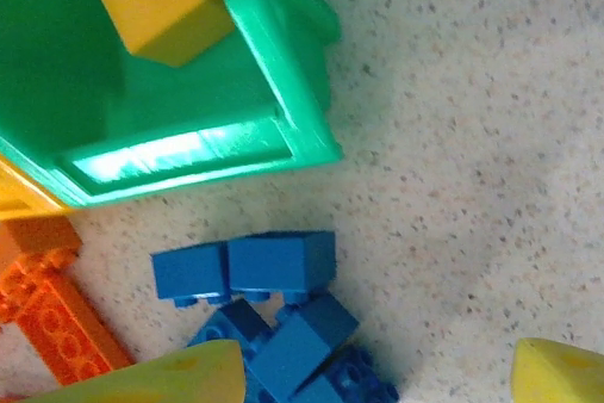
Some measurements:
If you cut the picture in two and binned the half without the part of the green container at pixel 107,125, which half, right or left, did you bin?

Right

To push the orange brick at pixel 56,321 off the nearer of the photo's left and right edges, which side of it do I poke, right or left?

Right

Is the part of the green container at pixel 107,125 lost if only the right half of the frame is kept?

Yes

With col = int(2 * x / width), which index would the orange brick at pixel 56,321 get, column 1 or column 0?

Column 0

